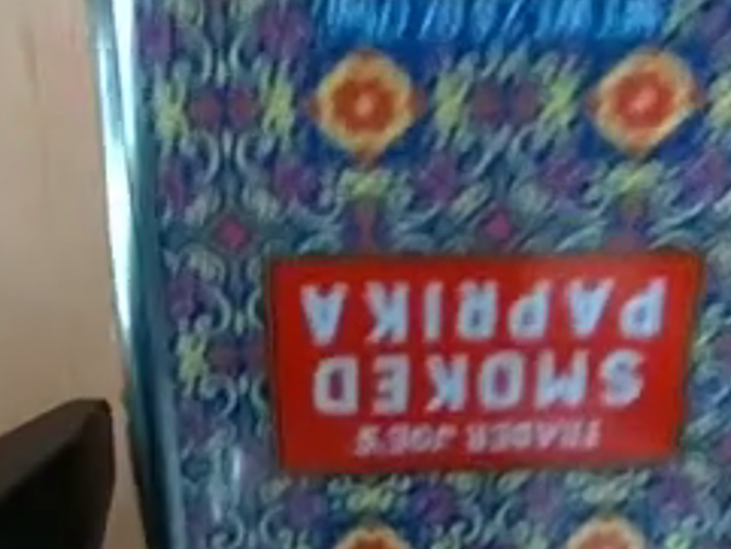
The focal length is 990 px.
Q1. How far is the blue patterned tin at (474, 229) from me, looking through this camera?
A1. I'd estimate 79 mm.

Q2. The blue patterned tin at (474, 229) and the surface at (389, 4): distance?
A2. About 19 mm, straight-line.

Q3. What's the distance to the surface at (389, 4) from the camera position?
A3. The camera is 72 mm from the surface at (389, 4).

Q4. Find the distance between the surface at (410, 119) and the camera.
A4. 76 mm.

Q5. Guess how far the surface at (696, 483) is from the lens.
A5. Somewhere near 86 mm.

Q6. depth from camera for the surface at (680, 89)
A6. I'd say 75 mm.

Q7. For this image, determine the depth of the surface at (720, 53).
A7. It's 74 mm away.

